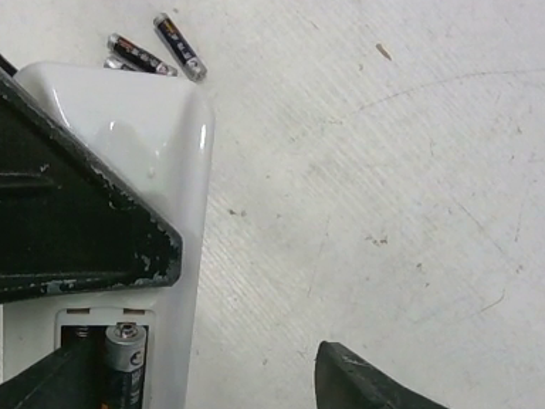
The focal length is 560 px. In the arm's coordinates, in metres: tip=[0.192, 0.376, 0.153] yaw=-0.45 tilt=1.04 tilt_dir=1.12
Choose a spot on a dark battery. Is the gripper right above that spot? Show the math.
Dark battery: at (127, 338)
Where the gripper would land: (203, 354)
Offset right in the picture ≈ -0.019 m
Offset up in the picture ≈ 0.003 m
Picture right, in the arm's axes = (cos(yaw), sin(yaw)) = (cos(-0.45), sin(-0.45)) = (0.900, -0.435)
Picture up, in the arm's axes = (-sin(yaw), cos(yaw)) = (0.435, 0.900)
Move = offset right × picture right + offset up × picture up = -0.019 × (0.900, -0.435) + 0.003 × (0.435, 0.900) = (-0.016, 0.011) m
Goal = tip + move = (0.192, 0.376) + (-0.016, 0.011) = (0.176, 0.387) m
Distance to move = √((-0.016)² + 0.011²) = 0.019 m
Lined up (within 0.02 m)? 0.019 < 0.02, so yes
